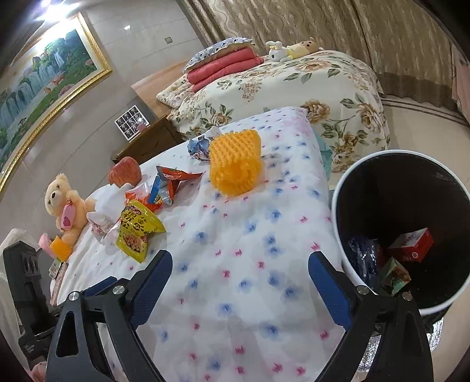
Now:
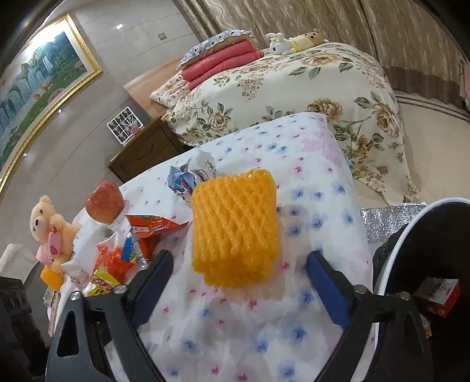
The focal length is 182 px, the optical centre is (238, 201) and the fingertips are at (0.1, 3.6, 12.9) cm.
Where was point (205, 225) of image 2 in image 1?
[220, 152]
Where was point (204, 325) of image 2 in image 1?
[212, 219]
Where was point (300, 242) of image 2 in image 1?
[276, 170]
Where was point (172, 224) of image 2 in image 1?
[190, 174]
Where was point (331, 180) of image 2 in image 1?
[297, 140]
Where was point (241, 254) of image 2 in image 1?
[240, 161]
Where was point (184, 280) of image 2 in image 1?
[198, 202]
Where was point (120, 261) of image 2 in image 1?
[146, 203]
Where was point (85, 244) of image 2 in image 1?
[110, 197]
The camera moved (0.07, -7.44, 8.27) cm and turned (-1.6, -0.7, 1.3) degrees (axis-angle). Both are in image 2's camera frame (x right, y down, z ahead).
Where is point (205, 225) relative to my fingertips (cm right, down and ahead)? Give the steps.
Match in image 1: (220, 152)
Lens distortion: small
Without the rotation = (220, 152) rotated by (1.6, 0.7, -1.3) degrees = (221, 147)
Parallax in y = 147 − 225 = -78 px
Pixels from centre = 147 − 201 = -54 px
Depth = (focal length × move down − pixels from centre × move ahead) / parallax = (182 × (-7.44) − (-54) × 8.27) / (-78) = (-1354.08 − (-446.58)) / (-78) = -907.5 / (-78) = 11.6 cm
Right of the camera = (x − centre x) × depth / focal length = (205 − 238) × 11.6 / 182 = -2.1 cm
Down from the camera = (y − centre y) × depth / focal length = (225 − 201) × 11.6 / 182 = 1.5 cm
Offset = (right, down, depth) − fingertips = (-2.1, 1.5, 11.6) − (0.1, 3.6, 12.9) = (-2.2, -2.1, -1.3) cm
Would the fingertips close on that exact spot? no
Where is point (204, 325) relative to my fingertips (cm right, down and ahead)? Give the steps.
Match in image 1: (212, 219)
Lens distortion: too large to triangulate
Estimated depth ≈ 11.1 cm
Right of the camera ≈ -2.6 cm
Down from the camera ≈ 9.3 cm
Offset = (right, down, depth) − fingertips = (-2.6, 9.3, 11.1) − (0.1, 3.6, 12.9) = (-2.7, 5.7, -1.8) cm
Would the fingertips close on that exact spot? no
